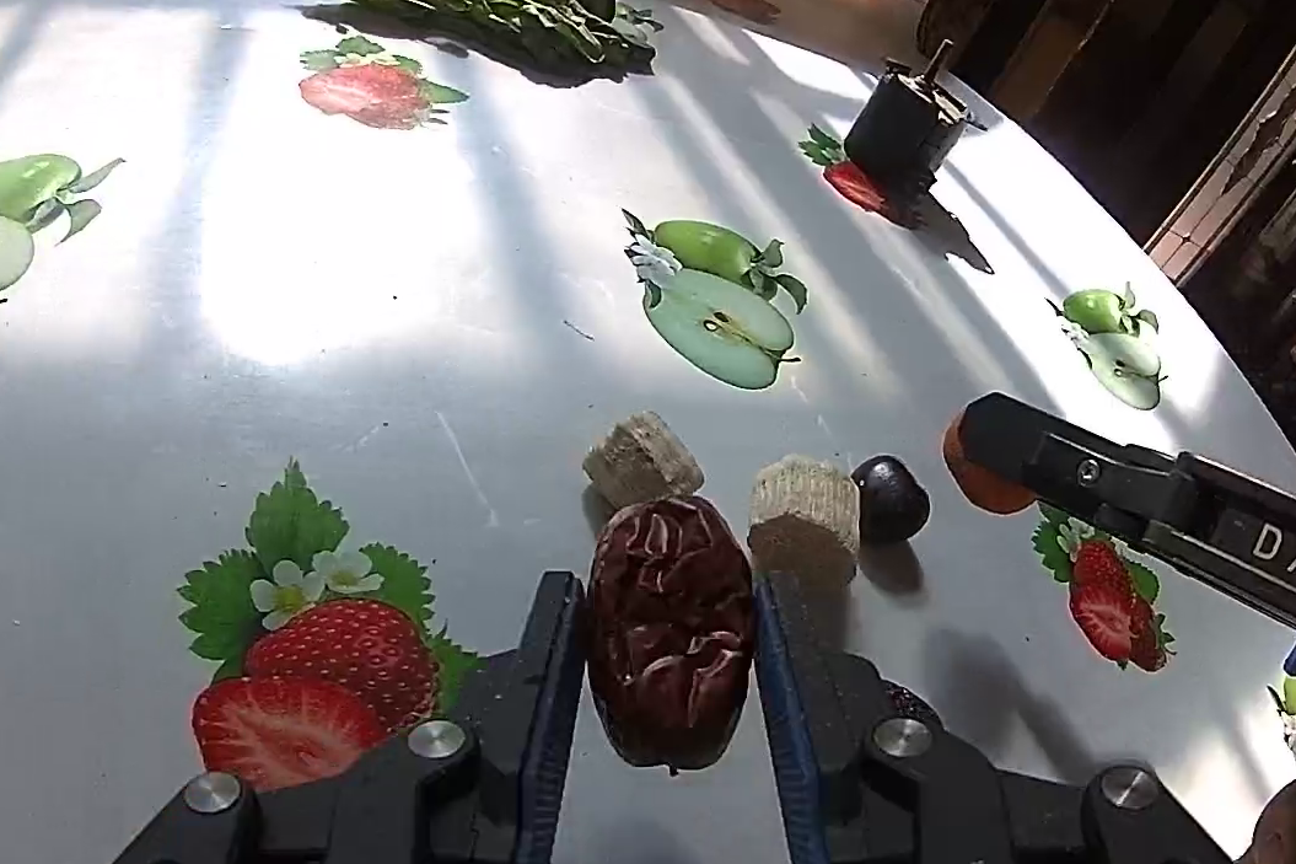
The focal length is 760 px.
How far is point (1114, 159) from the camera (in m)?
1.290
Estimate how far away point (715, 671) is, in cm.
10.9
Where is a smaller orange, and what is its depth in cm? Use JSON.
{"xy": [977, 479], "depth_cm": 18.5}
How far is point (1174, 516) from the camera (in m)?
0.110
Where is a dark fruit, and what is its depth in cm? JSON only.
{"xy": [894, 508], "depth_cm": 21.3}
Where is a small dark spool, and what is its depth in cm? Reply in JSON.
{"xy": [908, 124], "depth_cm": 38.4}
